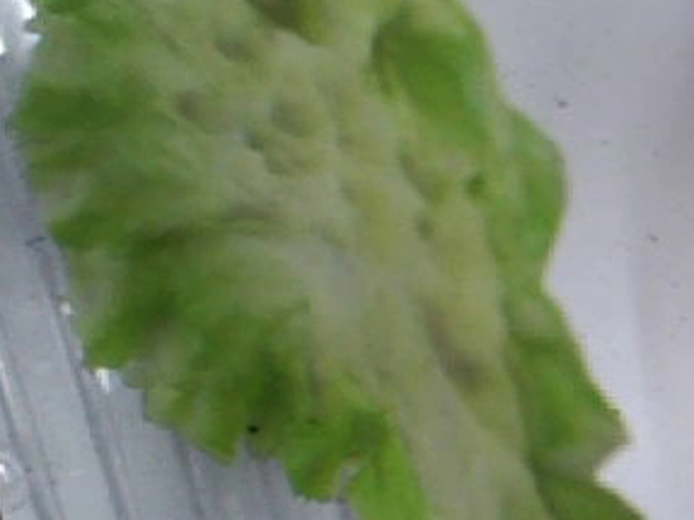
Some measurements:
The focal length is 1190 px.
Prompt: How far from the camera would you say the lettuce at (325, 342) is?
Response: 16.4 cm

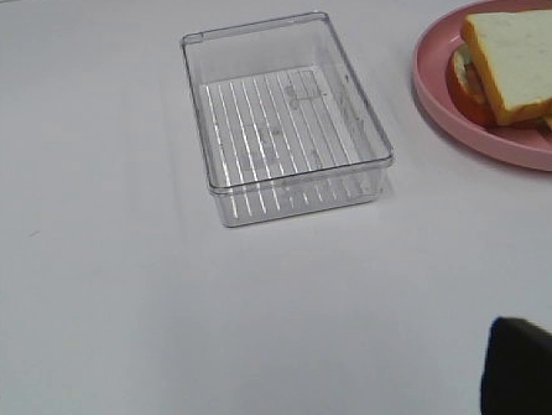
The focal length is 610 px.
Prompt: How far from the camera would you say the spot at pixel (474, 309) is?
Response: 41.1 cm

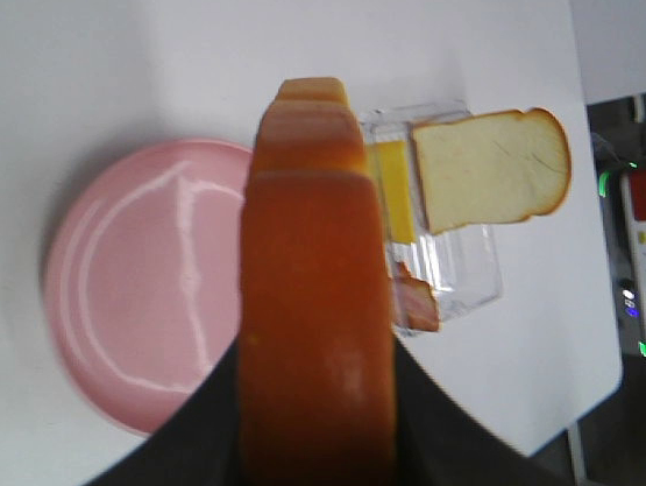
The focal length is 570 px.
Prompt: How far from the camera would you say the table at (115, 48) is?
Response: 39.4 cm

